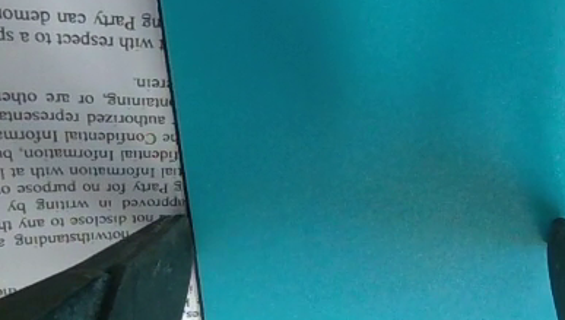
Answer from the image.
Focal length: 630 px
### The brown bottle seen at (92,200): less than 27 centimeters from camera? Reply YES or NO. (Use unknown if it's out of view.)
unknown

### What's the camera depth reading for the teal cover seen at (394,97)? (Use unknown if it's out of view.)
about 13.2 centimeters

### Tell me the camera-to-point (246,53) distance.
about 12.9 centimeters

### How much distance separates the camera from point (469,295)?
about 15.5 centimeters

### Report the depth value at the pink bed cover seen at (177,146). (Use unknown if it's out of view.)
unknown

